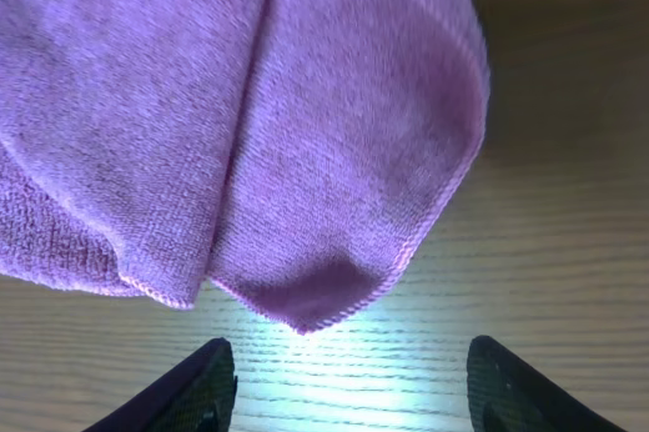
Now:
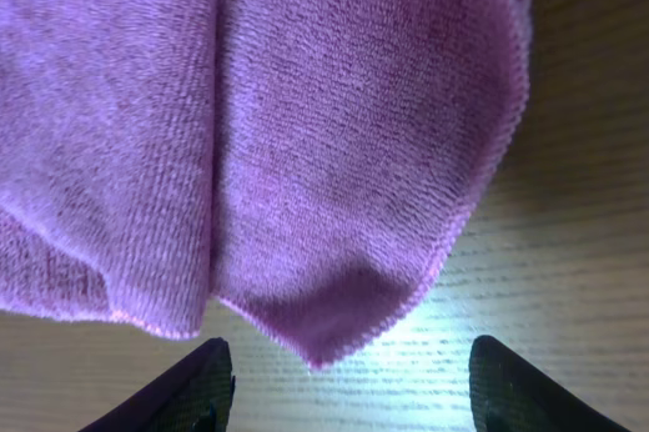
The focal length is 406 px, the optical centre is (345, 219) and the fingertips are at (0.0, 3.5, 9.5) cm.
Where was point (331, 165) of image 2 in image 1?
[327, 174]
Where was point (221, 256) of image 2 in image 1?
[220, 242]
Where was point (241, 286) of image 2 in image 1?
[233, 270]
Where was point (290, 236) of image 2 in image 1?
[284, 230]
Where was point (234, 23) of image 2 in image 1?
[265, 52]
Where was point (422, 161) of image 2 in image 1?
[401, 179]
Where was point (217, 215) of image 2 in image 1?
[223, 205]
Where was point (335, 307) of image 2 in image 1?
[316, 291]
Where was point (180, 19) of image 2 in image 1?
[226, 42]
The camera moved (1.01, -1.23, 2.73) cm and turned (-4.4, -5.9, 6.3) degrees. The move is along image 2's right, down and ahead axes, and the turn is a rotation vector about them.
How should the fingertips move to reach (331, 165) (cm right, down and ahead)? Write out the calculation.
Same point in image 1: (327, 174)
Lens distortion: small
With the camera's turn undone = (327, 174) rotated by (4.4, 5.9, -6.3) degrees = (362, 142)
Parallax in x = 362 - 331 = 31 px
Pixels from centre = 362 - 345 = 17 px
Depth = (focal length * move right - pixels from centre * move ahead) / parallax = (406 * 1.01 - 17 * 2.73) / 31 = (410.06 - 46.41) / 31 = 363.65 / 31 = 11.7 cm
Right of the camera = (x - centre x) * depth / focal length = (331 - 345) * 11.7 / 406 = -0.4 cm
Down from the camera = (y - centre y) * depth / focal length = (165 - 219) * 11.7 / 406 = -1.6 cm
From the fingertips = (right, down, depth) - fingertips = (-0.4, -1.6, 11.7) - (0.0, 3.5, 9.5) = (-0.4, -5.1, 2.2) cm
Between the fingers? no
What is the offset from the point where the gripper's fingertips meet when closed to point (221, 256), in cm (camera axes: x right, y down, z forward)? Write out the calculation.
Same point in image 1: (220, 242)
Lens distortion: small
With the camera's turn undone = (220, 242) rotated by (4.4, 5.9, -6.3) degrees = (266, 222)
Parallax in x = 266 - 221 = 45 px
Pixels from centre = 266 - 345 = -79 px
Depth = (focal length * move right - pixels from centre * move ahead) / parallax = (406 * 1.01 - (-79) * 2.73) / 45 = (410.06 - (-215.67)) / 45 = 625.73 / 45 = 13.9 cm
Right of the camera = (x - centre x) * depth / focal length = (221 - 345) * 13.9 / 406 = -4.2 cm
Down from the camera = (y - centre y) * depth / focal length = (256 - 219) * 13.9 / 406 = 1.3 cm
From the fingertips = (right, down, depth) - fingertips = (-4.2, 1.3, 13.9) - (0.0, 3.5, 9.5) = (-4.2, -2.2, 4.4) cm
Between the fingers? no
